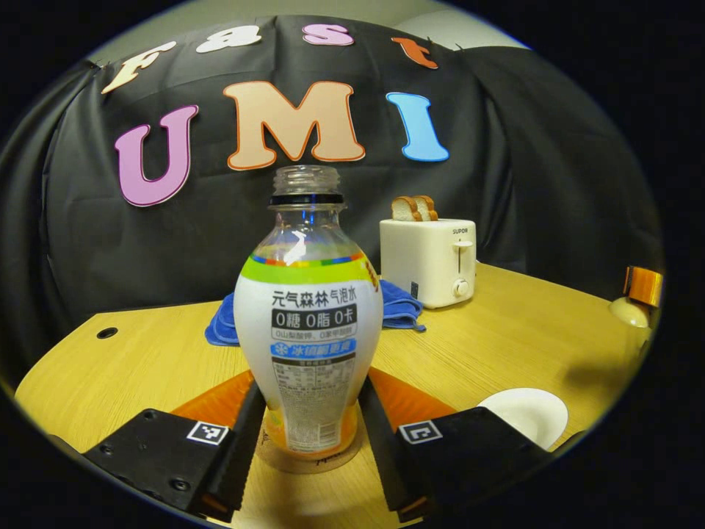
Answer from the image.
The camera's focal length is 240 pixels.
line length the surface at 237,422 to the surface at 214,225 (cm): 50.0
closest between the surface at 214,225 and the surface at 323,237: surface at 323,237
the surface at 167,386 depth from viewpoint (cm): 16.1
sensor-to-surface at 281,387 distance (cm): 8.3
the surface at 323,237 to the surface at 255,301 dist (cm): 3.6
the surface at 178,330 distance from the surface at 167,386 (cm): 16.6
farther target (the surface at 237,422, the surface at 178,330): surface at 178,330
